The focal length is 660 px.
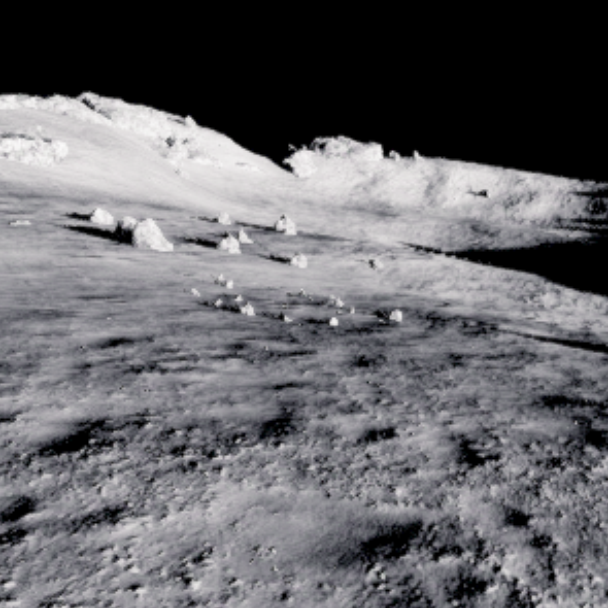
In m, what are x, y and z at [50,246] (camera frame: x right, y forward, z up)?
(-9.13, 23.87, 2.15)

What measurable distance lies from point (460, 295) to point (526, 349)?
611 inches

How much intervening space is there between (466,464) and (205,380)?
12.2ft

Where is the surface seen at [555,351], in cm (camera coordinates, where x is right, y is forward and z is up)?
(585, 1540, -106)

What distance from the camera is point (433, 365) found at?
38.9 feet

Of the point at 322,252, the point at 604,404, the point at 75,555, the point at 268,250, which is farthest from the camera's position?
the point at 322,252

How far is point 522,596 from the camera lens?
4.80m

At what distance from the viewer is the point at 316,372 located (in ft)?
33.9

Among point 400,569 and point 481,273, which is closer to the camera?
point 400,569

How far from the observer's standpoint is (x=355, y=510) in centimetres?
578

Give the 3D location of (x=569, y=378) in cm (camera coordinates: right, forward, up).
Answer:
(489, 1221, -132)

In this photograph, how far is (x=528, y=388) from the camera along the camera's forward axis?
10.9 meters

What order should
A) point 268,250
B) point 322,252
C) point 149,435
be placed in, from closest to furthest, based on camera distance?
point 149,435 → point 268,250 → point 322,252

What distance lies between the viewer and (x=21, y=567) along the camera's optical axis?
4423mm

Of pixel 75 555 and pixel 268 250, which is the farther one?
pixel 268 250

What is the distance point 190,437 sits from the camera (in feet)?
22.7

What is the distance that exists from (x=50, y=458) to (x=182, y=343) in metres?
5.25

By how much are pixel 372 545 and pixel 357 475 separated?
1.28 m

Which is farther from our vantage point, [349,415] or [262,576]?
[349,415]

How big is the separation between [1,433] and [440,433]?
15.6 ft

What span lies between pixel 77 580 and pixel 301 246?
3475cm

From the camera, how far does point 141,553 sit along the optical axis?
4.74 metres

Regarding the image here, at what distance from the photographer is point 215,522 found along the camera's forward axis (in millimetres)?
5283
